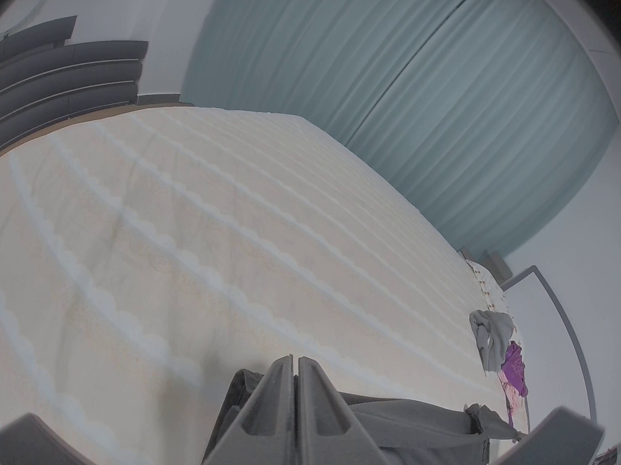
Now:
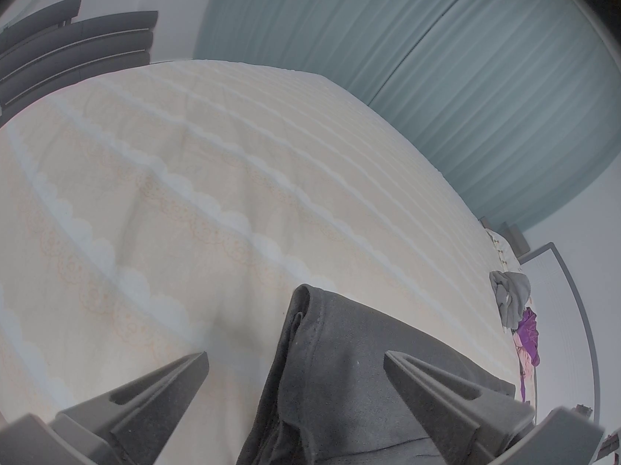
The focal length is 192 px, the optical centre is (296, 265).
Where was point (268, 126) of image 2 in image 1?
[214, 200]
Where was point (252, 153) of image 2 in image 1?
[186, 245]
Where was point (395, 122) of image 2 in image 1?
[374, 160]
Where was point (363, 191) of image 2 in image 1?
[317, 269]
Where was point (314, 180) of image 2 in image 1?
[256, 269]
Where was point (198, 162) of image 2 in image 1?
[124, 269]
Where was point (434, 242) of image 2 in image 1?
[403, 307]
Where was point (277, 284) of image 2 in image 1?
[197, 412]
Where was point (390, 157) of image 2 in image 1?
[360, 209]
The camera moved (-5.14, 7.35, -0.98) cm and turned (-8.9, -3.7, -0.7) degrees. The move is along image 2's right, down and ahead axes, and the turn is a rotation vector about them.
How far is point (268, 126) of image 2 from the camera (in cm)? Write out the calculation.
In image 1: (214, 200)
Lens distortion: too large to triangulate
Estimated depth ≈ 23.2 cm
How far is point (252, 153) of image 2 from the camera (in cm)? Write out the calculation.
In image 1: (186, 245)
Lens distortion: too large to triangulate
Estimated depth ≈ 18.8 cm
